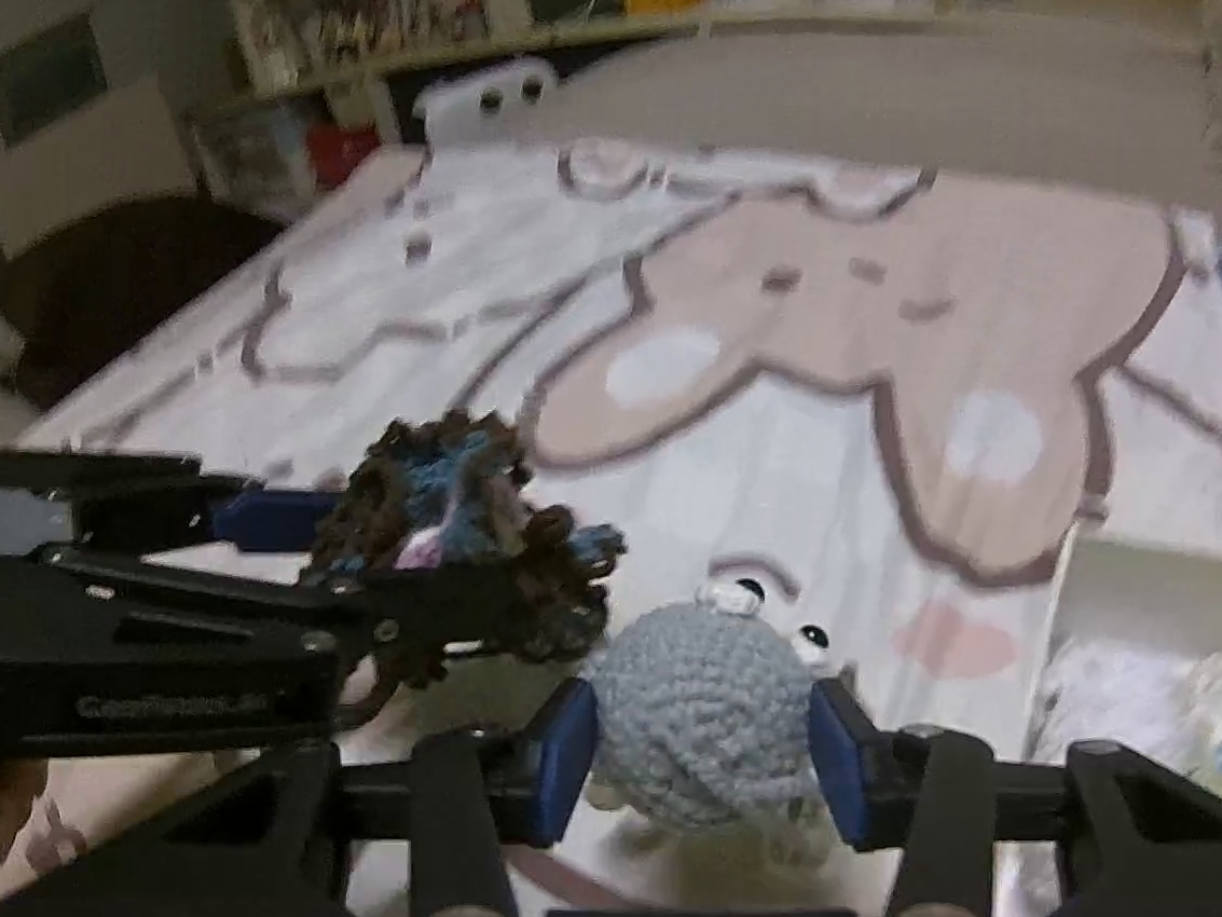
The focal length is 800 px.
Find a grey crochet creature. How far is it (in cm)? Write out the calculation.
Location: (700, 692)
Edges: (691, 603), (710, 831)
Span in pixels = sqrt((710 - 691)**2 + (831 - 603)**2) = 229 px
Real span ~ 3.8 cm
Depth = focal length * real span / span in pixels = 800 * 3.8 / 229 = 13.3 cm
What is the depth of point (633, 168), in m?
0.587
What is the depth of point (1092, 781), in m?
0.077
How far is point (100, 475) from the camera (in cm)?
16.1
